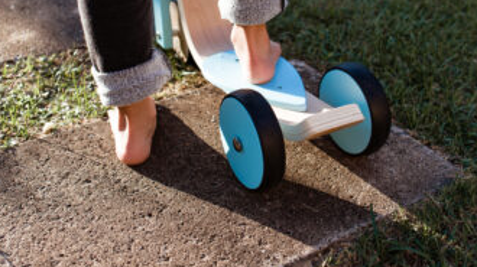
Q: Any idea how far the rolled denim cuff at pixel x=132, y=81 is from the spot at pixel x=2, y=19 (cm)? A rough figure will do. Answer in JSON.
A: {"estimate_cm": 67}
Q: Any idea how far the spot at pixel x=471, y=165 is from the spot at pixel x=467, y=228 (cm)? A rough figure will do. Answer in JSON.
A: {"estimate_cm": 16}
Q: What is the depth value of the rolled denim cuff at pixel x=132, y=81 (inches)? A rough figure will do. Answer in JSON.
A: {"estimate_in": 47}
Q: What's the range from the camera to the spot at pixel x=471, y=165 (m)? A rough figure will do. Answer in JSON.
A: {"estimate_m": 1.23}
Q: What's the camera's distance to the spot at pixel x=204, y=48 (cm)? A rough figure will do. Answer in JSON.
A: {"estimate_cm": 146}
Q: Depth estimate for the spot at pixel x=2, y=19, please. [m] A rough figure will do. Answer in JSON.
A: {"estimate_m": 1.73}
